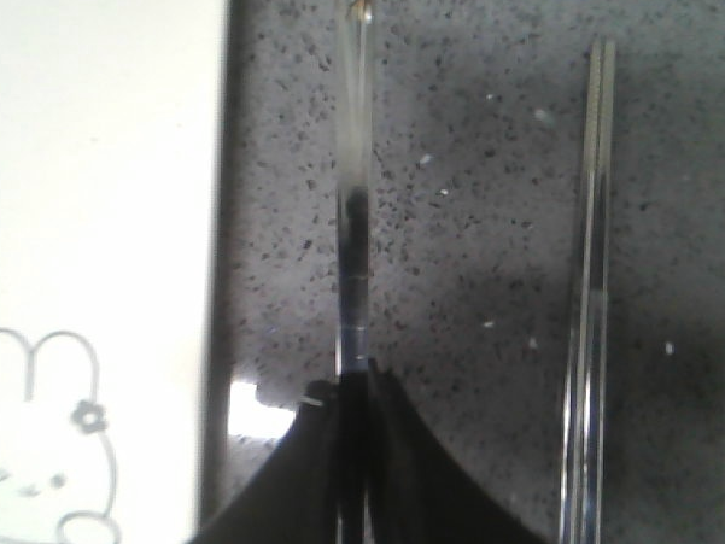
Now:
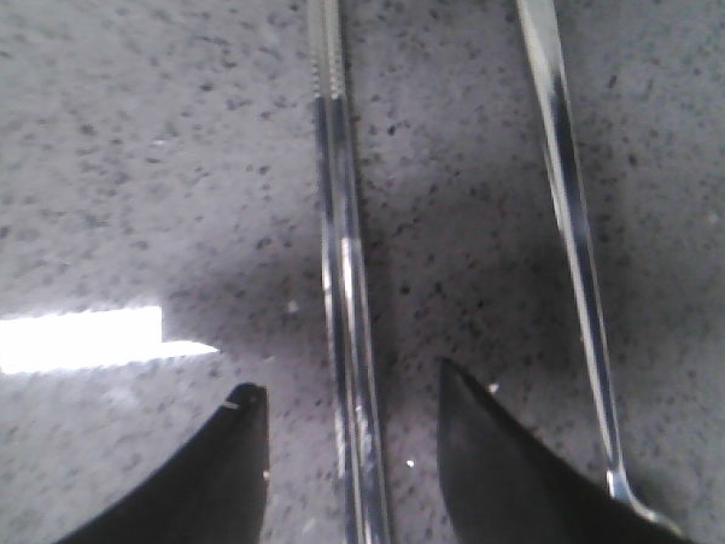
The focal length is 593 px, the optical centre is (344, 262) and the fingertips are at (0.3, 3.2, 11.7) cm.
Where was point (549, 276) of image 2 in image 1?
out of view
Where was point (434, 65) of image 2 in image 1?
[687, 159]
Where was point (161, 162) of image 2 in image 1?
[441, 206]
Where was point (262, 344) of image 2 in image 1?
[502, 371]
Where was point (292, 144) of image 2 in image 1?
[554, 206]
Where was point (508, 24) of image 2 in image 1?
out of view
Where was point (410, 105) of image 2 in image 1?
[662, 188]
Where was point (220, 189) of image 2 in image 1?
[486, 235]
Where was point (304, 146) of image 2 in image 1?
[564, 210]
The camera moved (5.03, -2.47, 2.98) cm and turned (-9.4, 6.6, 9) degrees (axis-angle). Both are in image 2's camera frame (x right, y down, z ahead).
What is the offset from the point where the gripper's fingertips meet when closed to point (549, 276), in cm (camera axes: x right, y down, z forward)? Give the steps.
In image 1: out of view, so can't triangulate
Estimated depth ≈ 15.8 cm
Right of the camera = (x - centre x) · depth / focal length = (549 - 344) · 15.8 / 593 = 5.5 cm
Down from the camera = (y - centre y) · depth / focal length = (276 - 262) · 15.8 / 593 = 0.4 cm
From the fingertips = (right, down, depth) - fingertips = (5.5, 0.4, 15.8) - (0.3, 3.2, 11.7) = (5.2, -2.8, 4.1) cm
Between the fingers? no
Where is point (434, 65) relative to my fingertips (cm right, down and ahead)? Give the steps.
In image 1: (687, 159)
Lens distortion: small
With the camera's turn undone = (687, 159) rotated by (9.4, -6.6, -9) degrees = (588, 16)
Shift in x = 588 - 434 = 154 px
Pixels from centre = 588 - 344 = 244 px
Depth = (focal length · move right - pixels from centre · move ahead) / shift = (593 · 5.03 - 244 · 2.98) / 154 = (2982.79 - 727.12) / 154 = 2255.67 / 154 = 14.6 cm
Right of the camera = (x - centre x) · depth / focal length = (434 - 344) · 14.6 / 593 = 2.2 cm
Down from the camera = (y - centre y) · depth / focal length = (65 - 262) · 14.6 / 593 = -4.9 cm
From the fingertips = (right, down, depth) - fingertips = (2.2, -4.9, 14.6) - (0.3, 3.2, 11.7) = (1.9, -8.1, 2.9) cm
Between the fingers? no
